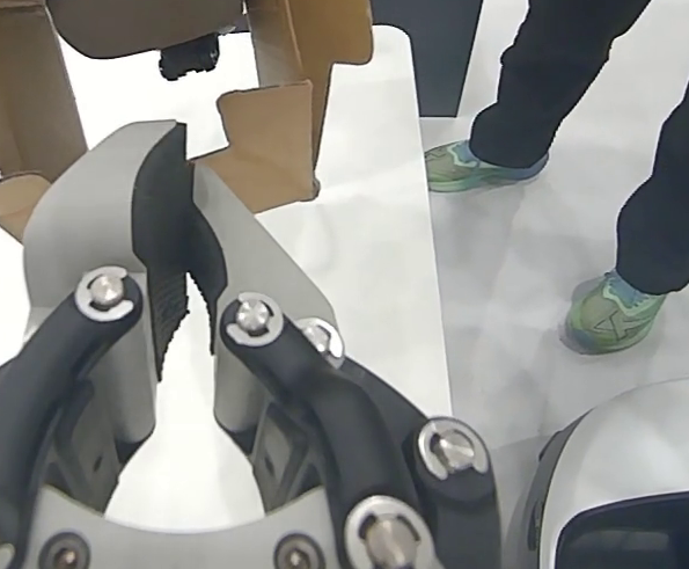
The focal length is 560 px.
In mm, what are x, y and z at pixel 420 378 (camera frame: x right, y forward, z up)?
(50, 428, -63)

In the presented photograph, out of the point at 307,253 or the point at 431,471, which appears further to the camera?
the point at 307,253

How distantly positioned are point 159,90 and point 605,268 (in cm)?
100.5

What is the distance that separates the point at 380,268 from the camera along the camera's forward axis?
1.528 ft

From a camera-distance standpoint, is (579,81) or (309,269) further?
(579,81)

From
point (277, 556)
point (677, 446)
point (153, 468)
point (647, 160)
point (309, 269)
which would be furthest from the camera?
point (647, 160)

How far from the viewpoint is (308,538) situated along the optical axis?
6.8 centimetres

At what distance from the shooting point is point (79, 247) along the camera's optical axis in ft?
0.299

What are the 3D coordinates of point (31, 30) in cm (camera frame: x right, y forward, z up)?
(-9.1, 14.0, 7.4)

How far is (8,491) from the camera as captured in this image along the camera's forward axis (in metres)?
0.060

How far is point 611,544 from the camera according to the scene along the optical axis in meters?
0.803

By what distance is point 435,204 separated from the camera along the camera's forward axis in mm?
1325

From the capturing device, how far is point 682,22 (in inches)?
64.74

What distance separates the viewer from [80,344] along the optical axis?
0.257 feet

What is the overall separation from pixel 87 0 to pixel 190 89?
0.456 metres

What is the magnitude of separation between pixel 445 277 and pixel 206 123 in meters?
0.790

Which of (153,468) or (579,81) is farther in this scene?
(579,81)

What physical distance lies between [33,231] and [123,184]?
0.061ft

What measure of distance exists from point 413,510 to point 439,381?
1.179 feet

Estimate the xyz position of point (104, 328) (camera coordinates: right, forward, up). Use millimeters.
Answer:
(-35, 81, -7)

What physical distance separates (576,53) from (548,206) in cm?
42.0

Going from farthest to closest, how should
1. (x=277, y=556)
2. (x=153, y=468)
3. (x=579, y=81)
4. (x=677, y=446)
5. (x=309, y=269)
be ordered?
(x=579, y=81) > (x=677, y=446) > (x=309, y=269) > (x=153, y=468) > (x=277, y=556)

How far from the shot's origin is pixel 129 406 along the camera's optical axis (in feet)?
0.301
